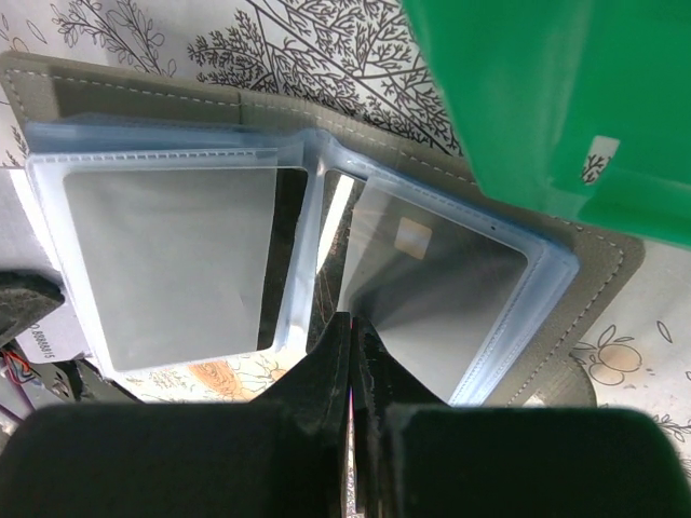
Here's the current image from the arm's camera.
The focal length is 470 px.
Query: Give the depth of pixel (x=79, y=394) relative to the camera. (Unit: cm)
Result: 37.9
Query: Give the depth of pixel (x=126, y=87) relative to the camera. (Unit: cm)
Result: 11.3
Query: Give the depth of pixel (x=665, y=228) relative to the camera. (Unit: cm)
Result: 6.4
